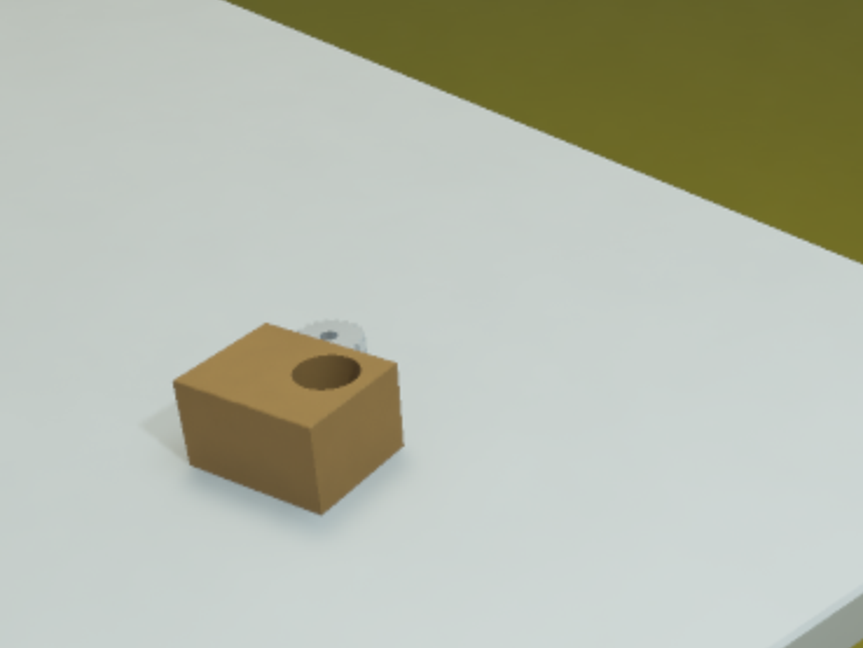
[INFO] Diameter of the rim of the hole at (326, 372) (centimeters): 2.7
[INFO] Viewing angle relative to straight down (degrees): 62
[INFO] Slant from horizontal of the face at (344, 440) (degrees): 90
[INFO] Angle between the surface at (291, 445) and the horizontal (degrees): 90
